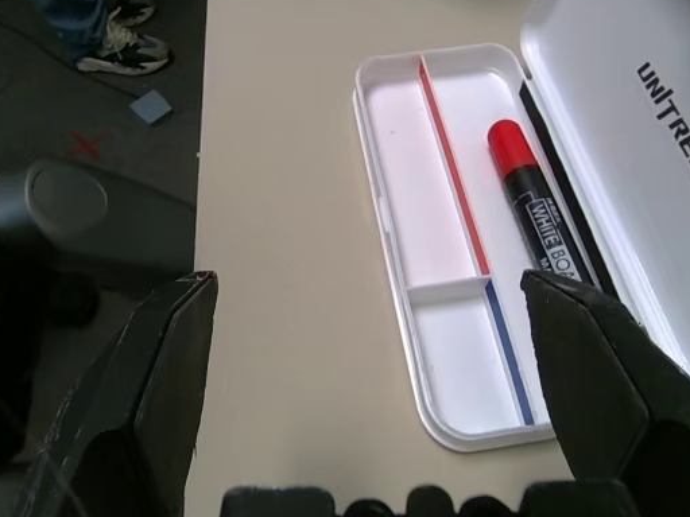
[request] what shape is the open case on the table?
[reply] a rectangle with rounded corners
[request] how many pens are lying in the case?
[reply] just one
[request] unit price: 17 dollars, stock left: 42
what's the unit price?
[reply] 17 dollars
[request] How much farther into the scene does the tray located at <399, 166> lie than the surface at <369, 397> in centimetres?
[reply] Estimated 5.0 centimetres.
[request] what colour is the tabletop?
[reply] the tabletop is beige.
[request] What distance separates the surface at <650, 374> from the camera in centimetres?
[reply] About 8.3 centimetres from the camera.
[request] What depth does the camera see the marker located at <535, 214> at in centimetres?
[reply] Roughly 23.0 centimetres from the viewpoint.
